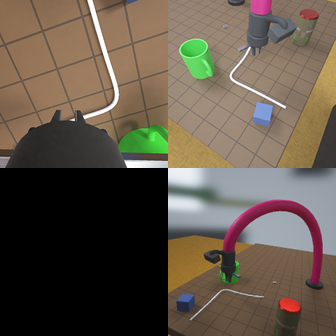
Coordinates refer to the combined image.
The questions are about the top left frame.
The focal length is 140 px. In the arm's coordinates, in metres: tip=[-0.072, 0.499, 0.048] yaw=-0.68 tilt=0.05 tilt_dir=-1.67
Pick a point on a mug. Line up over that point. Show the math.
Mug: pixel (151, 142)
Going straight down, the gripper lands at: (67, 78)
Gap right in the picture ≈ 0.128 m
Gap up in the picture ≈ -0.088 m
Picture right, in the arm's axes = (cos(yaw), sin(yaw)) = (cos(-0.68), sin(-0.68)) = (0.778, -0.629)
Picture up, in the arm's axes = (-sin(yaw), cos(yaw)) = (0.629, 0.778)
Move = gap right * picture right + gap up * picture up = 0.128 * (0.778, -0.629) + (-0.088) * (0.629, 0.778) = (0.044, -0.149) m
Goal = tip + move = (-0.072, 0.499) + (0.044, -0.149) = (-0.028, 0.350) m
Length of the move = sqrt(0.044^2 + (-0.149)^2) = 0.155 m
Already lined up (within 0.02 m)? 0.155 >= 0.02, so no
